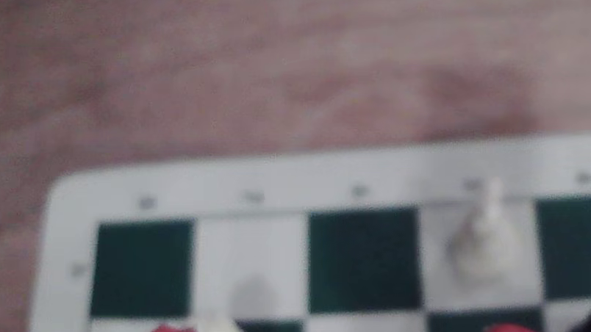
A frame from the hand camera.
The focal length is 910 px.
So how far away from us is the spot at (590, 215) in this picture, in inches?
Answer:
Around 11.6 in
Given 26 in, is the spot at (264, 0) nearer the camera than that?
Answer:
Yes
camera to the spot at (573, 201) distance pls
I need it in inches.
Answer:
Around 11.7 in
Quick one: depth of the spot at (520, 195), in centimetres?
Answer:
Around 30.2 cm
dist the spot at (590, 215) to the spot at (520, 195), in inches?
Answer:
Around 1.0 in
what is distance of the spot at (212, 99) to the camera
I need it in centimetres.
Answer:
Around 34.1 cm
